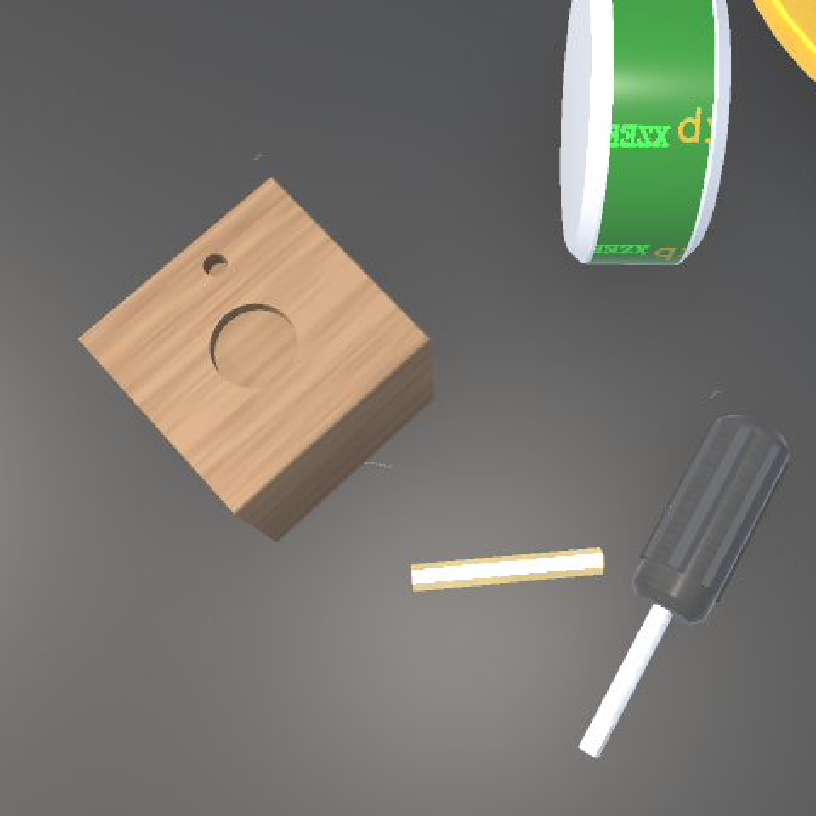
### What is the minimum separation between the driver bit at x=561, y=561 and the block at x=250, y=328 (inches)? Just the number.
1.3

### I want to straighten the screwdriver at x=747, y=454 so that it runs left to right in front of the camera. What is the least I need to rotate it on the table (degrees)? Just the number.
59

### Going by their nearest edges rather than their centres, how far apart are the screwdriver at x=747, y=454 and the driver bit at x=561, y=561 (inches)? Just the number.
0.4

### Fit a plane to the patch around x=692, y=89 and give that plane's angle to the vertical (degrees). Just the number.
69

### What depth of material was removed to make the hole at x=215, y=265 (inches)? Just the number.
0.3

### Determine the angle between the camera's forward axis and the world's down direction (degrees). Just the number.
14

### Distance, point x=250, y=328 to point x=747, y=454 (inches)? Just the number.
5.6

